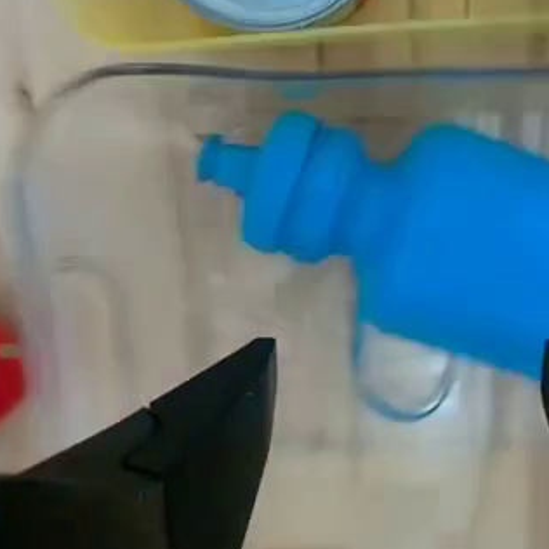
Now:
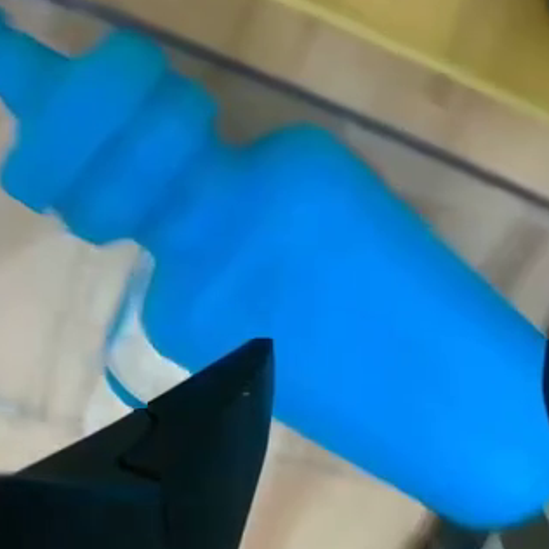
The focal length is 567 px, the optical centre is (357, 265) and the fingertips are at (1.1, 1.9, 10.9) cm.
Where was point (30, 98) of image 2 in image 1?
[245, 182]
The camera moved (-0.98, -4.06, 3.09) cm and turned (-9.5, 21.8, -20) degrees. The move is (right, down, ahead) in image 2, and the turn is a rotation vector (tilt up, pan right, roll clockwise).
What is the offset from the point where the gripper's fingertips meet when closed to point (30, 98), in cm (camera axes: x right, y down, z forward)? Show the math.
Match in image 1: (245, 182)
Lens distortion: small
Without the rotation = (245, 182) rotated by (9.5, -21.8, 20) degrees = (46, -22)
Parallax in y = -22 − 98 = -120 px
Pixels from centre = -22 − 265 = -287 px
Depth = (focal length × move down − pixels from centre × move ahead) / parallax = (567 × (-4.06) − (-287) × 3.09) / (-120) = (-2302.02 − (-886.83)) / (-120) = -1415.19 / (-120) = 11.8 cm
Right of the camera = (x − centre x) × depth / focal length = (30 − 357) × 11.8 / 567 = -6.8 cm
Down from the camera = (y − centre y) × depth / focal length = (98 − 265) × 11.8 / 567 = -3.5 cm
Offset = (right, down, depth) − fingertips = (-6.8, -3.5, 11.8) − (1.1, 1.9, 10.9) = (-7.9, -5.4, 0.9) cm
Between the fingers? no
